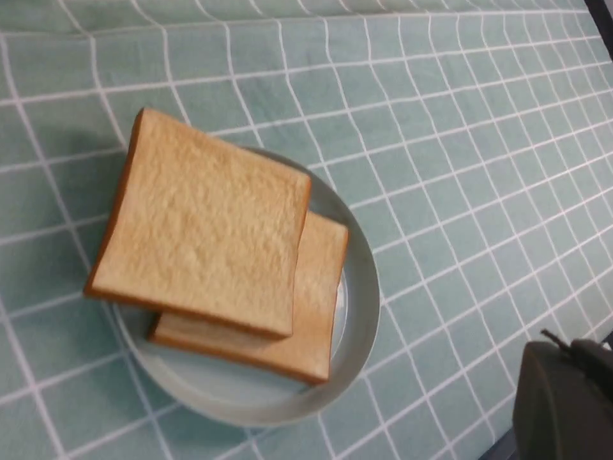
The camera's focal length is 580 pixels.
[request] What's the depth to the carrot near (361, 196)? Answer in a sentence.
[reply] I don't see any carrot in this image.
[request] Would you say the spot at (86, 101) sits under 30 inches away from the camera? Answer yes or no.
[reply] Yes.
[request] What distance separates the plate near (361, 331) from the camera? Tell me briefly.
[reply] 15.8 inches.
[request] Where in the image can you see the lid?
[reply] The camera can't see the lid from here.
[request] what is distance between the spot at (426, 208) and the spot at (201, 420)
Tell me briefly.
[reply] 11.2 inches or so.
